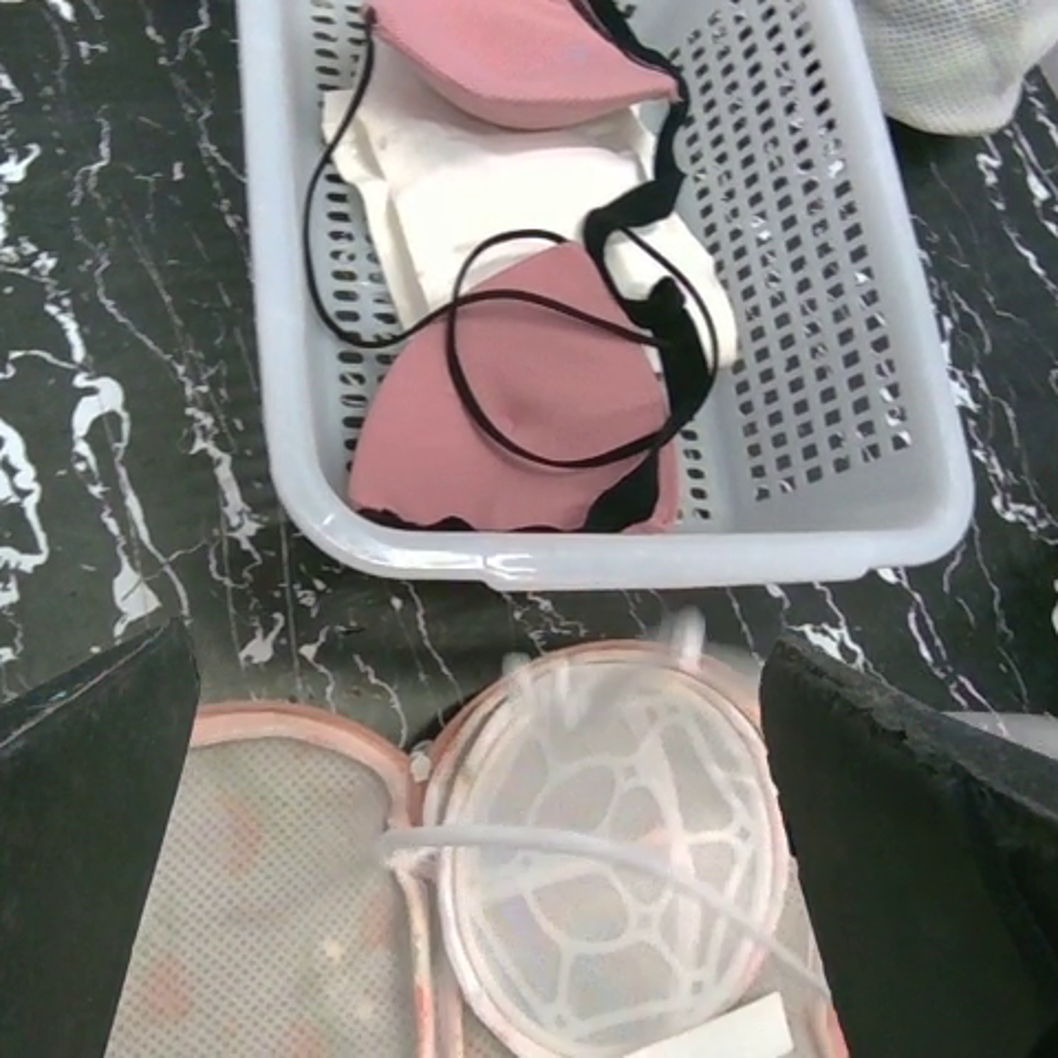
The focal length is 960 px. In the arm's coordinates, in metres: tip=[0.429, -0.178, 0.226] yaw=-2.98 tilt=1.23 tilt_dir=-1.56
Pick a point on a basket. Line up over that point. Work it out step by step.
Basket: at (627, 552)
Spot straight below the gripper: (267, 760)
Offset right in the image ≈ 0.092 m
Offset up in the image ≈ 0.059 m
Image right, in the arm's axes = (cos(yaw), sin(yaw)) = (cos(-2.98), sin(-2.98)) = (-0.987, -0.161)
Image up, in the arm's axes = (-sin(yaw), cos(yaw)) = (0.161, -0.987)
Move = offset right * image right + offset up * image up = 0.092 * (-0.987, -0.161) + 0.059 * (0.161, -0.987) = (-0.081, -0.073) m
Goal = tip + move = (0.429, -0.178) + (-0.081, -0.073) = (0.348, -0.251) m
Distance to move = sqrt((-0.081)^2 + (-0.073)^2) = 0.109 m
Lined up to begin with (within 0.02 m)? 0.109 >= 0.02, so no
